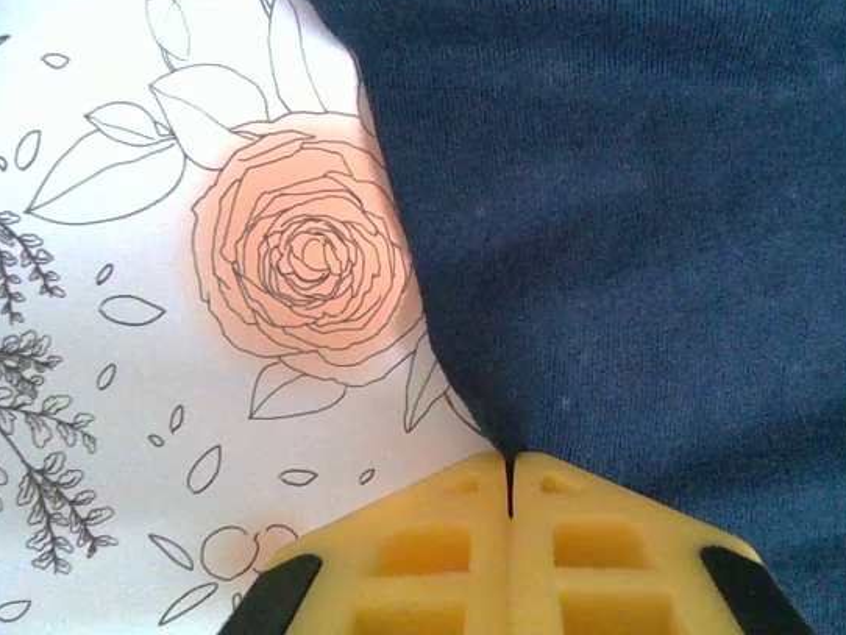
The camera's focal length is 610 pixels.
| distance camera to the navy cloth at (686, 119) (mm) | 94 |
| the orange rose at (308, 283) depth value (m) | 0.094 |
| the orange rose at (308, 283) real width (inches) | 1.3 |
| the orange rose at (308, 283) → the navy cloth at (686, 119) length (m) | 0.064 |
